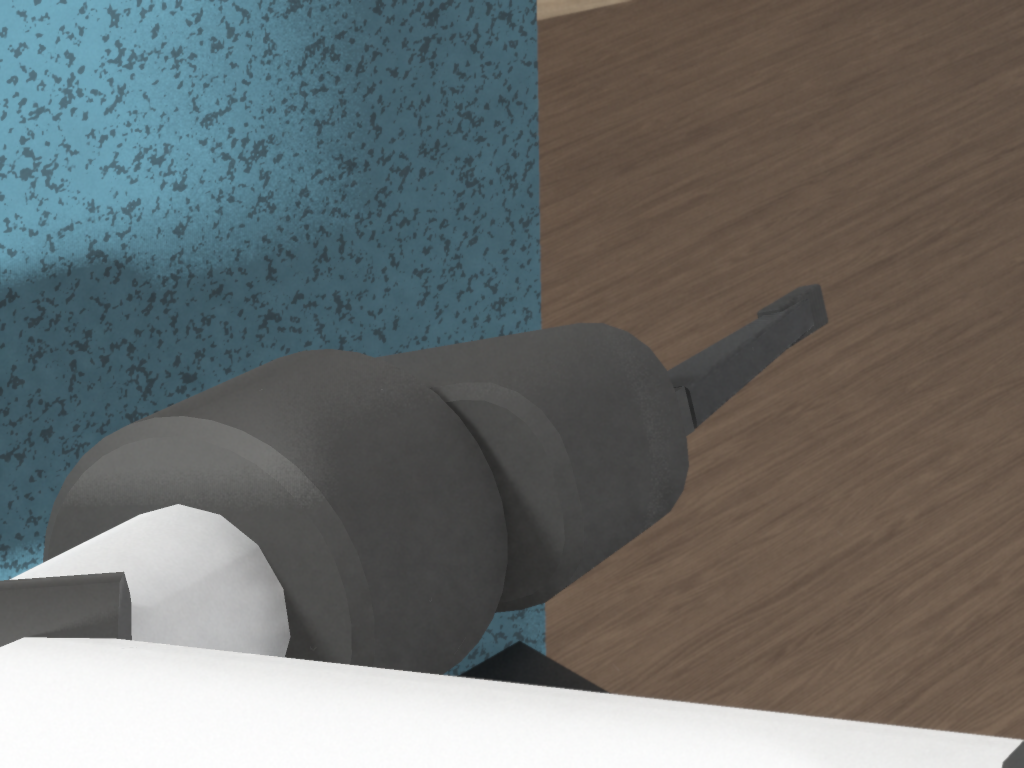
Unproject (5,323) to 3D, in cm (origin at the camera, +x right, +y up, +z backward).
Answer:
(-12.9, 1.5, -67.4)

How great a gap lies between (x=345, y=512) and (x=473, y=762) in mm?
140

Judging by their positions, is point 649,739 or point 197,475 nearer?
point 649,739

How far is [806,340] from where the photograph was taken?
2.91 meters

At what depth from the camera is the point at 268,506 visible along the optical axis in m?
0.47

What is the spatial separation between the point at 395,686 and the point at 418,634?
0.13 m

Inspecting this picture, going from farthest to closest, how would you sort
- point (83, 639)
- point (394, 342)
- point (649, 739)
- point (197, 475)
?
point (394, 342), point (197, 475), point (83, 639), point (649, 739)

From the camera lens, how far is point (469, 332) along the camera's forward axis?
802 mm

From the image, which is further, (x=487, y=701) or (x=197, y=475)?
(x=197, y=475)

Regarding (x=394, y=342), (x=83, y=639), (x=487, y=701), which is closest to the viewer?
(x=487, y=701)

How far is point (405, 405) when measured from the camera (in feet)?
1.65

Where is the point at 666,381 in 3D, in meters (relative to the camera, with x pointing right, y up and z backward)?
(0.032, 0.001, -0.554)

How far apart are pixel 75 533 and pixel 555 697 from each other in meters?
0.17

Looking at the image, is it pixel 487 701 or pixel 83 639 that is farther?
pixel 83 639

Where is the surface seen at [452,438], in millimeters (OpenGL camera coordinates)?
(-11, -10, -507)

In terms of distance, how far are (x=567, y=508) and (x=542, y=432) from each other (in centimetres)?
1.5

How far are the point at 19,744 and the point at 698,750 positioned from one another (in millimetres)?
115

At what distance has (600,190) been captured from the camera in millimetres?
3254

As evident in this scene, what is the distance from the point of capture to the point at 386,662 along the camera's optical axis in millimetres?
476

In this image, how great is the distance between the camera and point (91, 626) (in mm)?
406

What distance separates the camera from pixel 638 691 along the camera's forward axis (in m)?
2.36

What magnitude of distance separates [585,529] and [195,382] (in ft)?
0.78

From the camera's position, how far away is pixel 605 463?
52.4 centimetres
